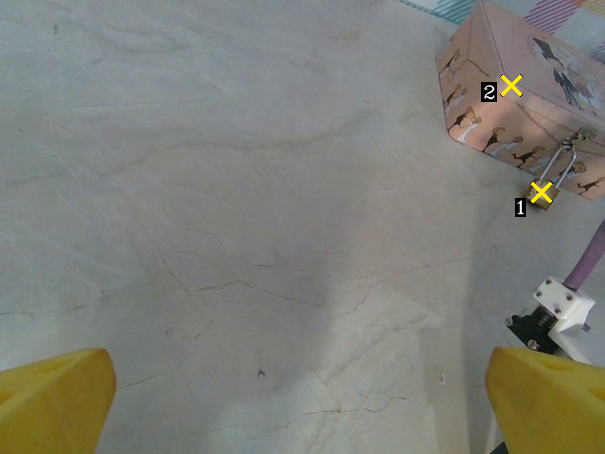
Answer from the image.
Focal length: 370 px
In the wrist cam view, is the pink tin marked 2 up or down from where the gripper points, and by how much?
39 millimetres up
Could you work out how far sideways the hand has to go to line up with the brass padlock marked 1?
275 millimetres right
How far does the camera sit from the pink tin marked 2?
366 millimetres
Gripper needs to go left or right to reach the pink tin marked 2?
right
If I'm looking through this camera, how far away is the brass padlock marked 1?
412 millimetres
